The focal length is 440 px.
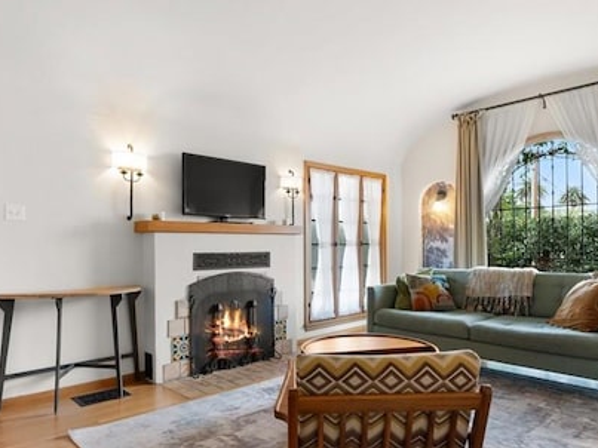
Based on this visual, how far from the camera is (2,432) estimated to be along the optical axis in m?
2.55

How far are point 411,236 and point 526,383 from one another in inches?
115

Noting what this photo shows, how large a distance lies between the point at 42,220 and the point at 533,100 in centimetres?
505

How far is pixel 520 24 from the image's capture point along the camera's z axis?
12.2 ft

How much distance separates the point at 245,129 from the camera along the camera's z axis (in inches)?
174

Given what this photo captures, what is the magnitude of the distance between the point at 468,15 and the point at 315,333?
3468 millimetres

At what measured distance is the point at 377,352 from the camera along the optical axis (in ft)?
8.94

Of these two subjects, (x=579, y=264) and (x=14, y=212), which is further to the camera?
(x=579, y=264)

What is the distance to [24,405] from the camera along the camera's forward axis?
9.78 feet

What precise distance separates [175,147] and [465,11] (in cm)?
257

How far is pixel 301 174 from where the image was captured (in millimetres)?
4943

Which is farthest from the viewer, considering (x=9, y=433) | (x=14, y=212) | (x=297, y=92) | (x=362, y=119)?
(x=362, y=119)

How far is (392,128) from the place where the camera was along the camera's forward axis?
561cm

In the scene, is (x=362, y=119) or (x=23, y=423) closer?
(x=23, y=423)

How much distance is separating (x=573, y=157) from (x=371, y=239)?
246 centimetres

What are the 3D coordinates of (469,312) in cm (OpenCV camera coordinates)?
(159, 83, 410)

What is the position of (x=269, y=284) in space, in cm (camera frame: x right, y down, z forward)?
(-29, 59, 431)

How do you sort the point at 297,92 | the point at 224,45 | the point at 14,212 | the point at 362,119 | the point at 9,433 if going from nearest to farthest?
the point at 9,433
the point at 14,212
the point at 224,45
the point at 297,92
the point at 362,119

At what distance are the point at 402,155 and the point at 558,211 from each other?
2.04 m

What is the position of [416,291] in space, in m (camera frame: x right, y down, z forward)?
(1.12, 0.65, 4.20)

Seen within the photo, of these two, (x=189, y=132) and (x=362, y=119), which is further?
(x=362, y=119)

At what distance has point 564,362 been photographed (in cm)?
309

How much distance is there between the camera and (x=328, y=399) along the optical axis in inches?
47.8
